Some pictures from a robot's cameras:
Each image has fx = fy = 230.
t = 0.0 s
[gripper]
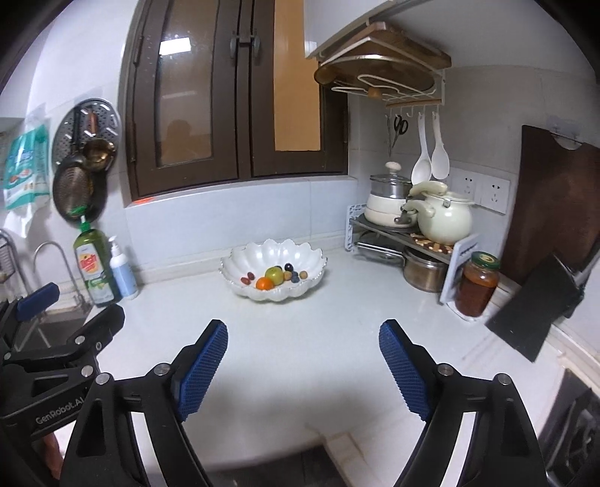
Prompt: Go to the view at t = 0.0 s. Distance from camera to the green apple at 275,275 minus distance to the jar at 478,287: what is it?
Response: 16.6cm

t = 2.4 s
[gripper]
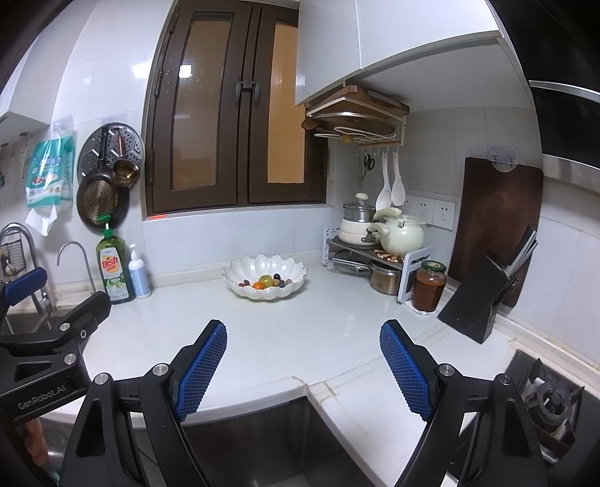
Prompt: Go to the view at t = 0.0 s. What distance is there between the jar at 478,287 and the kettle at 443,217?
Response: 19.0cm

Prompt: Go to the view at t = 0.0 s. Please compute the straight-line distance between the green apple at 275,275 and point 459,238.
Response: 48.5cm

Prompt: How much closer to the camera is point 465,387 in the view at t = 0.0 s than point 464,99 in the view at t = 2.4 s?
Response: 38.4cm

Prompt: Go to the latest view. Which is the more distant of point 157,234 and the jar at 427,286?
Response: point 157,234

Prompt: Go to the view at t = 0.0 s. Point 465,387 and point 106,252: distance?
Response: 74.8cm

